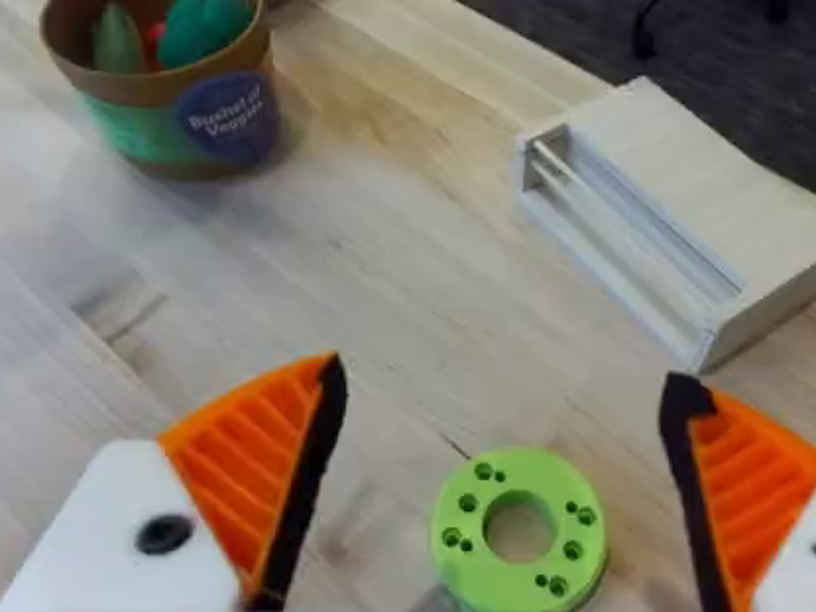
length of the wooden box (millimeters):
191
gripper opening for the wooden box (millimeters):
120
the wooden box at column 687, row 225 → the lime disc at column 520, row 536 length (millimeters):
203
